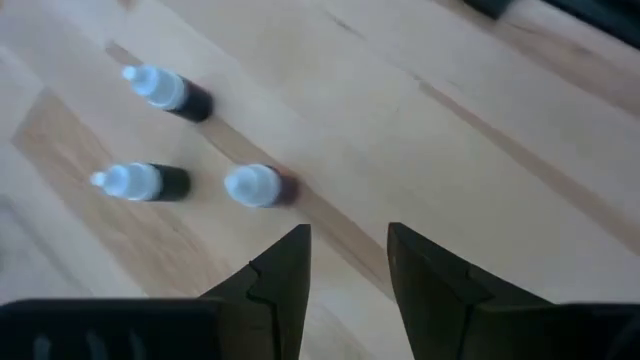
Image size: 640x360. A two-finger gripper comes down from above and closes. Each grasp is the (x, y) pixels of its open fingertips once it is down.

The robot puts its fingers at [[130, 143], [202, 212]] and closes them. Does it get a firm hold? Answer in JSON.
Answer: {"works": true}

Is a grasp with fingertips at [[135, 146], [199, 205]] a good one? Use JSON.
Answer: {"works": true}

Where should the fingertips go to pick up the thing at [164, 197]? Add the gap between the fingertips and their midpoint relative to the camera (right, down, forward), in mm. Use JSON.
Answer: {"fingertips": [[154, 222], [164, 144]], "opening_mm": 40, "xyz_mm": [-83, 0, 164]}

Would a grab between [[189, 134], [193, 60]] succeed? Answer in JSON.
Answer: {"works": true}

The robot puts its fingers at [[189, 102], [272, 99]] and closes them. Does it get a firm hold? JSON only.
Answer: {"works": false, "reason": "finger_hits_object"}

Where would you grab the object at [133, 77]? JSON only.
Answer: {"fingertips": [[142, 112], [230, 83]]}

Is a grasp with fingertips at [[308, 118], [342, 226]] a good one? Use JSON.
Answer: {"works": false, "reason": "misses"}

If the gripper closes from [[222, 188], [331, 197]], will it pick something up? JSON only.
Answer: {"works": true}

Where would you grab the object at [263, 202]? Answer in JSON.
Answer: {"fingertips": [[269, 229], [282, 145]]}

